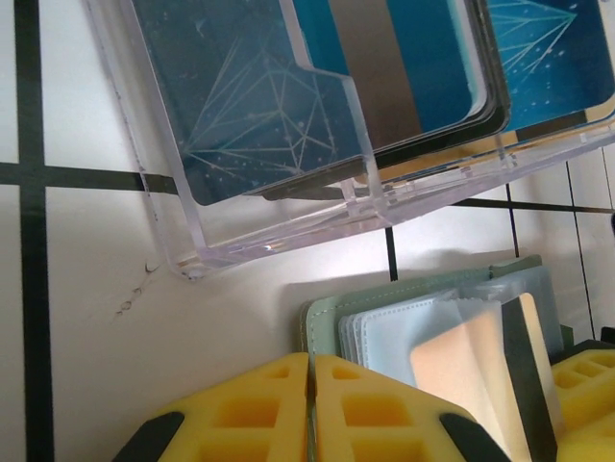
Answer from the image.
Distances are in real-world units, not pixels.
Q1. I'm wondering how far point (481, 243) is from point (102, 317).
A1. 15 centimeters

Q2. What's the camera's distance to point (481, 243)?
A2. 17 centimeters

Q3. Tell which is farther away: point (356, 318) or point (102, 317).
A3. Point (356, 318)

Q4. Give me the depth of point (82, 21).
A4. 8 centimeters

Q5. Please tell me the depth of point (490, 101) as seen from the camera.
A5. 6 centimeters

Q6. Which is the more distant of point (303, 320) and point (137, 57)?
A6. Point (303, 320)

